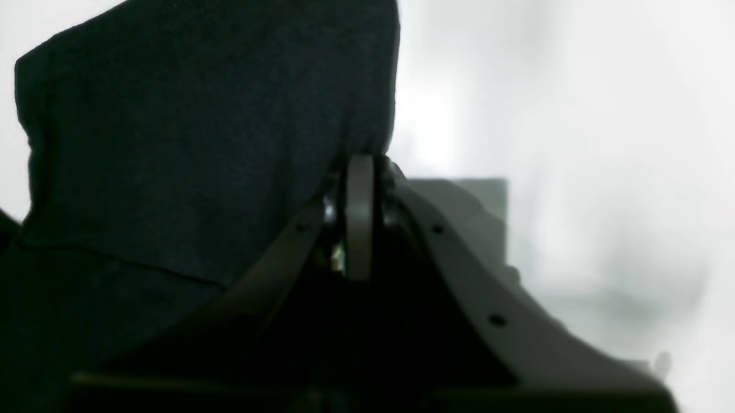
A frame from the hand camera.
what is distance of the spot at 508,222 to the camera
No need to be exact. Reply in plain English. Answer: The spot at 508,222 has a depth from the camera of 12 centimetres.
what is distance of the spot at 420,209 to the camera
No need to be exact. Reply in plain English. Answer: The spot at 420,209 has a depth from the camera of 9 centimetres.
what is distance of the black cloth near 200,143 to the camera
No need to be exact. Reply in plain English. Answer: The black cloth near 200,143 has a depth from the camera of 13 centimetres.
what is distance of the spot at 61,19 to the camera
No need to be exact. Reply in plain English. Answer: The spot at 61,19 has a depth from the camera of 14 centimetres.
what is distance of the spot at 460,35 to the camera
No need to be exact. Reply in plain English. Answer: The spot at 460,35 has a depth from the camera of 11 centimetres.
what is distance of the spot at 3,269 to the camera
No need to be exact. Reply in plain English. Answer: The spot at 3,269 has a depth from the camera of 16 centimetres.
